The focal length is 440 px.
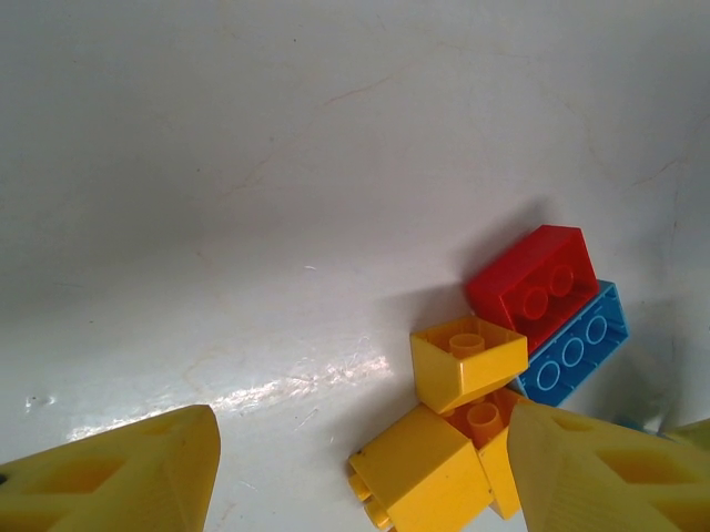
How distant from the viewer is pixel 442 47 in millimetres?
160

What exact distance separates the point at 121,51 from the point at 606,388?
264mm

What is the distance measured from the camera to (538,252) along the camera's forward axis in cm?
17.4

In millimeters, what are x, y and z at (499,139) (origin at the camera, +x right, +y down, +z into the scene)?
(59, -52, 178)

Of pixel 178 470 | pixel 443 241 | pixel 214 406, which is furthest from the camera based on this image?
pixel 443 241

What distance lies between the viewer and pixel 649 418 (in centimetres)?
25.8

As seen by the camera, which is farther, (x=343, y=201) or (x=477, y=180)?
(x=477, y=180)

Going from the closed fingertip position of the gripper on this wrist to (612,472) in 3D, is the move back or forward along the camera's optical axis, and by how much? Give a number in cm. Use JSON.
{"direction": "back", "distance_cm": 3.1}

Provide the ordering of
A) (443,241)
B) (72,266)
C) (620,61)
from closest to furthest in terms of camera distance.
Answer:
(72,266) < (443,241) < (620,61)

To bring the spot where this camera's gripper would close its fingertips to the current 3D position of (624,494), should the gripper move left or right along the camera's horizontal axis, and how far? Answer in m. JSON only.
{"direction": "right", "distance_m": 0.034}

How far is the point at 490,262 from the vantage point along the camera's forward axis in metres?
0.186

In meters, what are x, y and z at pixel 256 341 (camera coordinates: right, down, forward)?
(-0.033, 0.026, 0.148)

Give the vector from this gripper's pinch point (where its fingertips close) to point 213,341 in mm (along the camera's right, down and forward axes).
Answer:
(-48, -10, 48)

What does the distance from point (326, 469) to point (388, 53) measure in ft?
0.510

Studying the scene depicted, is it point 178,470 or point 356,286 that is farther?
point 356,286

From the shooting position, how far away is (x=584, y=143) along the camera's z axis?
199 mm

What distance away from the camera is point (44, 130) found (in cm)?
11.4

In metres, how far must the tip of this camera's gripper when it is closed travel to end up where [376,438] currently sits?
0.088

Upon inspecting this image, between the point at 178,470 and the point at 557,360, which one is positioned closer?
the point at 178,470

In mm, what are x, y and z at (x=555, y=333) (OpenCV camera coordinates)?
(81, 28, 177)

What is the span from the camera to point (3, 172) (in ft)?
0.367

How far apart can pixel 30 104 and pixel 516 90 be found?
167 mm

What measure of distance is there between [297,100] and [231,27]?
28mm

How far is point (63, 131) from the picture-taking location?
0.116 meters

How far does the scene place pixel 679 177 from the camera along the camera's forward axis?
234mm

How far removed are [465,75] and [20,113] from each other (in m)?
0.144

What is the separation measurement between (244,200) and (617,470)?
117 mm
